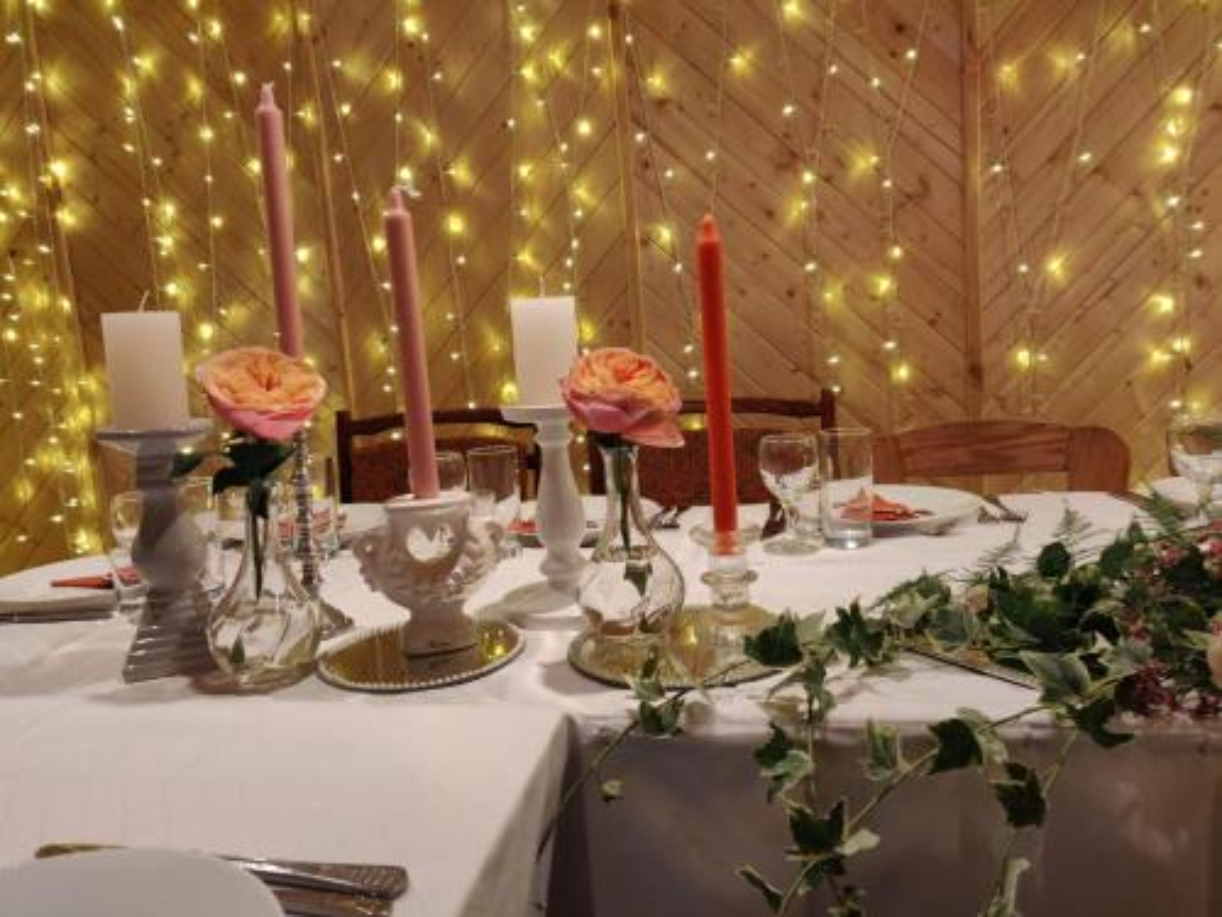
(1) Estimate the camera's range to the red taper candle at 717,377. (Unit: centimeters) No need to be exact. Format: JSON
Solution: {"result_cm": 100}
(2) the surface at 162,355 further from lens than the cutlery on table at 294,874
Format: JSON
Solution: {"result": true}
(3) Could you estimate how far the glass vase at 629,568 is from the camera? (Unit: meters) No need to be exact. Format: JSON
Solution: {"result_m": 1.02}
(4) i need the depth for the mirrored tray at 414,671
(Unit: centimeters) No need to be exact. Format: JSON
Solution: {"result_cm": 105}
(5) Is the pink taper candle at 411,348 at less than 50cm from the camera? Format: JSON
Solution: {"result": false}
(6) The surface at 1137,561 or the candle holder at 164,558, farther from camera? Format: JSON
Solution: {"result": "candle holder at 164,558"}
